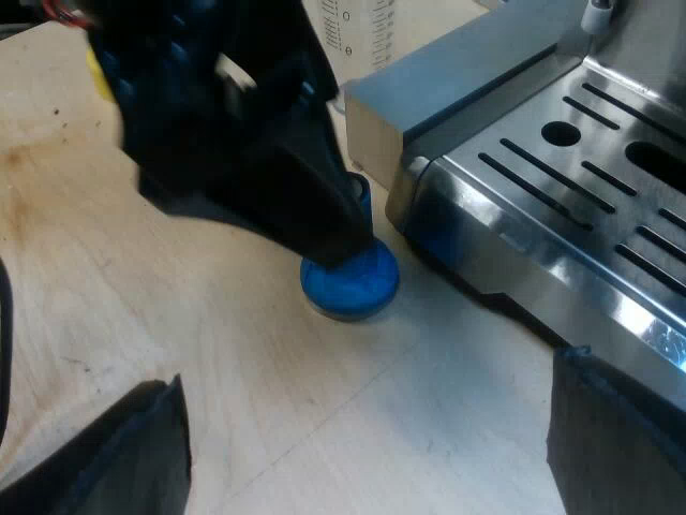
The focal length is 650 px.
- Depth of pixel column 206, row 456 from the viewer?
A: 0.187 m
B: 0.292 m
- B
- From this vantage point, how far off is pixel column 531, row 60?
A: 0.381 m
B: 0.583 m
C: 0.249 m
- A
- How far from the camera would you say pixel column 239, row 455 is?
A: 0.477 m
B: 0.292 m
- B
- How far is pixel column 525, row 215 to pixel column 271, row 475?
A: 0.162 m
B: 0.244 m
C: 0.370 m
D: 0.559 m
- A
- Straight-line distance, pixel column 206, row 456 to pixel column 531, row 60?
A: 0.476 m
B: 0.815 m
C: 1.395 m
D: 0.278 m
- D
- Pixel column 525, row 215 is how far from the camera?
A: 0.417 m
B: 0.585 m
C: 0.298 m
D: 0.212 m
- C
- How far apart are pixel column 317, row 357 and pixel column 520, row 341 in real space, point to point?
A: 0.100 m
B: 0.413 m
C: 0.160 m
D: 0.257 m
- A
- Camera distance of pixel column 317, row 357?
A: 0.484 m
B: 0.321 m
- B
